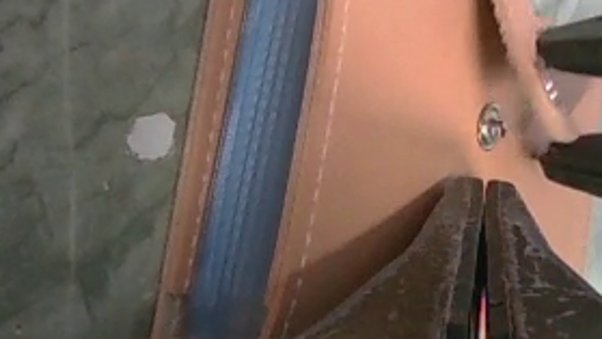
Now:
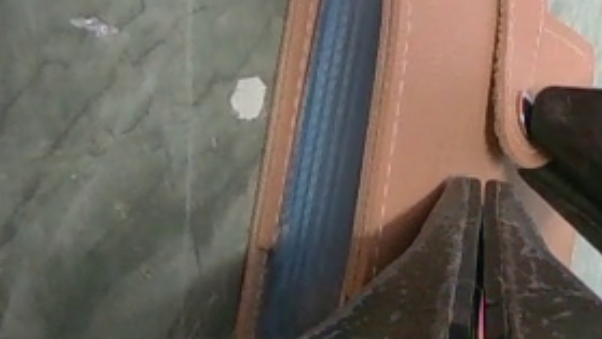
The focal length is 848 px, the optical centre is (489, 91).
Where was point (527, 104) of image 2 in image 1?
moved
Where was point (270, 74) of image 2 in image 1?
[181, 109]
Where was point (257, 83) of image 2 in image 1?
[163, 119]
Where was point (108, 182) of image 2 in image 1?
out of view
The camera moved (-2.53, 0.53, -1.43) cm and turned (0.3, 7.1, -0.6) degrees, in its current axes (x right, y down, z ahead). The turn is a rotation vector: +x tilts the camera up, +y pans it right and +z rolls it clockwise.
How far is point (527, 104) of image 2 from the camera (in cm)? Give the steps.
In image 1: it moved, so can't triangulate
Depth by eye ≈ 16.9 cm
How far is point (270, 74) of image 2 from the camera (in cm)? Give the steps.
In image 1: (181, 109)
Lens distortion: small
Corrected for the turn = (181, 109) rotated by (-0.3, -7.1, 0.6) degrees = (56, 111)
Shift in x = 56 − 270 = -214 px
Pixels from centre = 56 − 489 = -433 px
Depth = (focal length × move right − pixels from centre × move ahead) / shift = (848 × (-2.53) − (-433) × (-1.43)) / (-214) = (-2145.44 − 619.19) / (-214) = -2764.63 / (-214) = 12.9 cm
